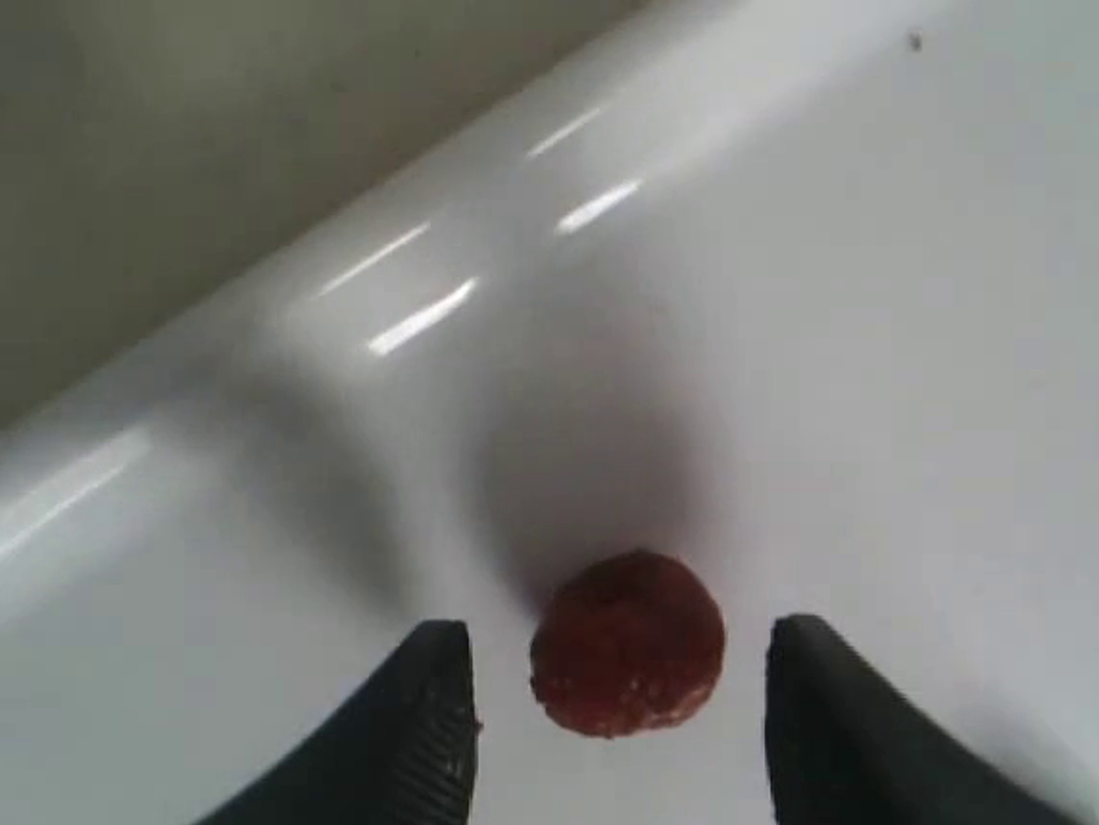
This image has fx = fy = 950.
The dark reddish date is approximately 1.0 inches in width.
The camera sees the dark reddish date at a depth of 4.6 inches.
